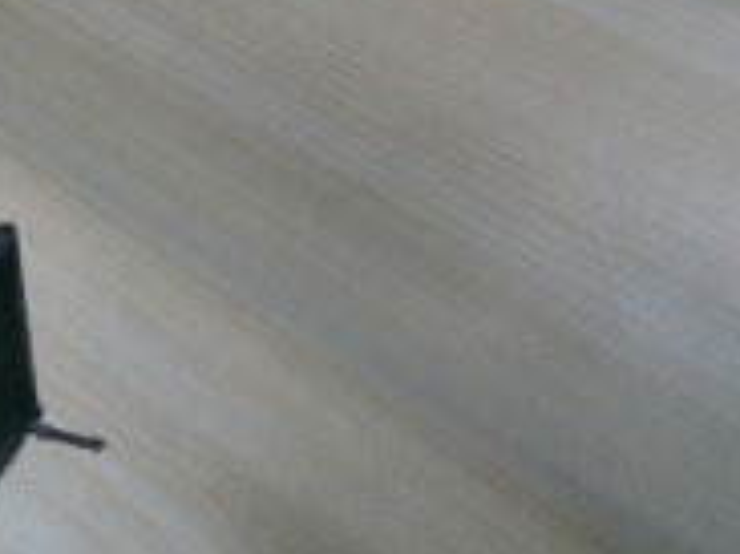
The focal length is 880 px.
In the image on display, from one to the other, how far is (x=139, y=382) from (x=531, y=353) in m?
0.064

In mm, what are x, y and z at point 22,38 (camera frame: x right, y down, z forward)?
(-70, -48, 174)

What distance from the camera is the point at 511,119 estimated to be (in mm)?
159

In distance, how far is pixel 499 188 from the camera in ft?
0.506

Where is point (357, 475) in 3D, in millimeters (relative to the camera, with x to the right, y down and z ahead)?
(-2, 30, 138)

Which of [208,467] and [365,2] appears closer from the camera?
[208,467]

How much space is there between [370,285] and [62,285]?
0.054 meters

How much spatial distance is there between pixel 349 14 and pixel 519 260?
2.39 inches

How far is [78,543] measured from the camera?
138mm

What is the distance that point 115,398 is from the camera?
146mm

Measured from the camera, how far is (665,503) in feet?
0.439

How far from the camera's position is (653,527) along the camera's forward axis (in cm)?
13.3

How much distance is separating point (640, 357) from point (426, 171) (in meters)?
0.048

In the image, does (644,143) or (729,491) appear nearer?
(729,491)

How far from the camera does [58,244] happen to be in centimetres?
15.6

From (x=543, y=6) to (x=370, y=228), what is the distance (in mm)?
57

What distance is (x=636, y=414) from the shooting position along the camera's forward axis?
5.45 inches

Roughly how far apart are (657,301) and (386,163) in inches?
2.05

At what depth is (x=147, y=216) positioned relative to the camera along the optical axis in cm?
15.7

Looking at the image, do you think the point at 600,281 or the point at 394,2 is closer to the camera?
the point at 600,281

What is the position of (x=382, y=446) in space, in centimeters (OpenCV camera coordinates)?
(0.2, 2.6, 14.0)
